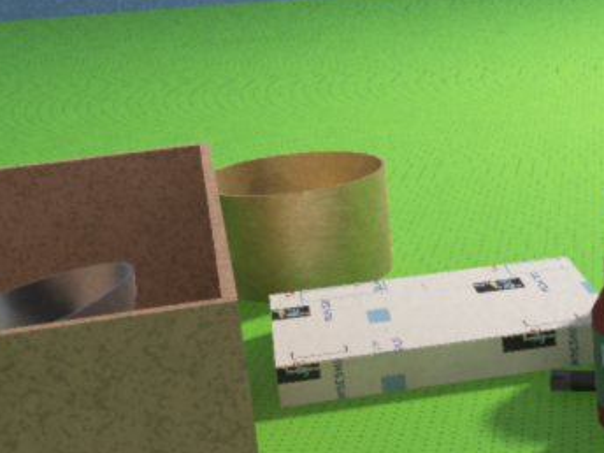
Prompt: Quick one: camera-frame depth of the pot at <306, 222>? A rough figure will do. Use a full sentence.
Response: The estimated depth of the pot at <306, 222> from the camera is 46 inches.

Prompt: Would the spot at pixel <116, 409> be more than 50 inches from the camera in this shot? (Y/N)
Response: N

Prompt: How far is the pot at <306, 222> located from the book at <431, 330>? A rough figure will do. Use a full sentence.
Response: The distance separating the pot at <306, 222> and the book at <431, 330> is roughly 9 inches.

